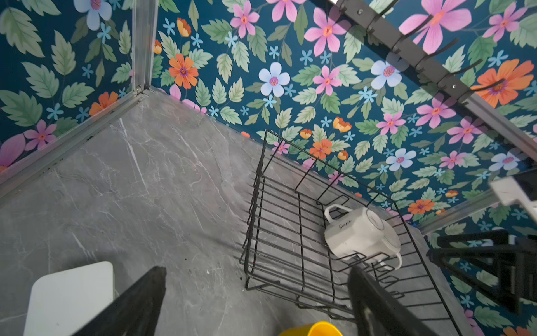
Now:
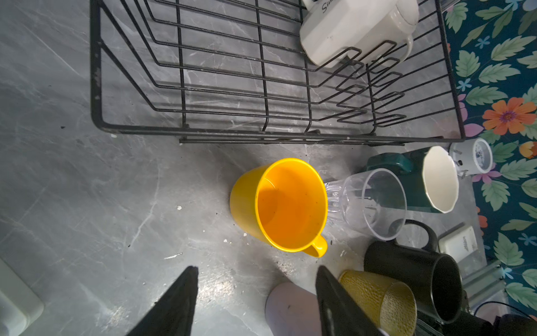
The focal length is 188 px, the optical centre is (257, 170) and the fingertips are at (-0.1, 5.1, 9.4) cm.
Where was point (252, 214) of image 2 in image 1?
out of view
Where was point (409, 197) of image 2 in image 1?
out of view
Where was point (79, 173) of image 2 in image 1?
[182, 293]
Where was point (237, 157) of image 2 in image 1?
[278, 314]
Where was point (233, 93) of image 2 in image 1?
[280, 262]
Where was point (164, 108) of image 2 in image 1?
[243, 262]
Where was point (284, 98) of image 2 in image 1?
[313, 274]
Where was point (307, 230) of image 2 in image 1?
out of view
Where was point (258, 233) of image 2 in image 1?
out of view
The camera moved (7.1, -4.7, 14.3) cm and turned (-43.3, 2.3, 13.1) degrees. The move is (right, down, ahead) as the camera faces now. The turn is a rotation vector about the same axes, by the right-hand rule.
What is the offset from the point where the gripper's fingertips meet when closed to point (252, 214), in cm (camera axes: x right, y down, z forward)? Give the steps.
Same point in image 1: out of view, so can't triangulate
Depth ≈ 16.7 cm
Right of the camera ≈ -0.5 cm
Down from the camera ≈ 3.7 cm
From the fingertips = (right, down, depth) − fingertips = (-0.5, 3.7, 16.7) − (-0.1, 5.1, 9.4) = (-0.4, -1.4, 7.3) cm
Would closing now pinch that exact spot? no
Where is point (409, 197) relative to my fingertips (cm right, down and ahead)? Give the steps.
Same point in image 1: out of view, so can't triangulate
Depth ≈ 25.2 cm
Right of the camera ≈ 20.5 cm
Down from the camera ≈ 3.4 cm
From the fingertips = (right, down, depth) − fingertips = (20.5, 3.4, 25.2) − (-0.1, 5.1, 9.4) = (20.6, -1.7, 15.8) cm
Would closing now pinch that exact spot? no
